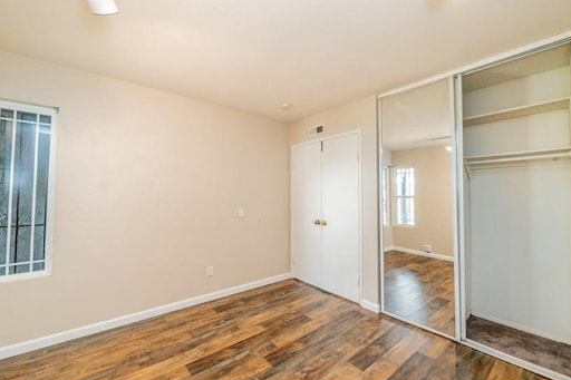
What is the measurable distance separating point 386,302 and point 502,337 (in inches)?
44.1

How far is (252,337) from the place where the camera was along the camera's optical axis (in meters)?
2.62

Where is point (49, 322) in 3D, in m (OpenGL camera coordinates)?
(-2.12, -1.20, -2.58)

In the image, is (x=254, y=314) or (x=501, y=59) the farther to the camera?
(x=254, y=314)

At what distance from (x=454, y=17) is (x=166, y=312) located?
3.89 meters

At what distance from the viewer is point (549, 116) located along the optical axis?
2.25 metres

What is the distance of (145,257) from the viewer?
306cm

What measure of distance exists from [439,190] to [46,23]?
5247 millimetres

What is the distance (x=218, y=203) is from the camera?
3596 millimetres

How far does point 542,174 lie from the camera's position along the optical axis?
7.69 ft

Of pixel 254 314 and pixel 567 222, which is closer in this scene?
pixel 567 222

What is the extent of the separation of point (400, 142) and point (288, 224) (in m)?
2.18

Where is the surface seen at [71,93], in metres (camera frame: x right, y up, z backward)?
(-2.05, 0.94, -2.67)

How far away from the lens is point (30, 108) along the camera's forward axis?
2545 millimetres

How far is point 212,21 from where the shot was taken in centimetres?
186

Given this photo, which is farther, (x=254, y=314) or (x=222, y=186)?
(x=222, y=186)

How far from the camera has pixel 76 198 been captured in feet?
8.82

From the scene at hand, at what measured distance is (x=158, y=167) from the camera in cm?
315

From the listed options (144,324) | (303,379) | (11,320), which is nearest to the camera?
(303,379)

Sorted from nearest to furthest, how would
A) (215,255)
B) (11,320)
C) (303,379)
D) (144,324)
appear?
1. (303,379)
2. (11,320)
3. (144,324)
4. (215,255)

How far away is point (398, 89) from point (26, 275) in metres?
4.06

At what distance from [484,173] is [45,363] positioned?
4422 mm

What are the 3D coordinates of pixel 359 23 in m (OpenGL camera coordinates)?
(0.54, 1.18, -1.81)
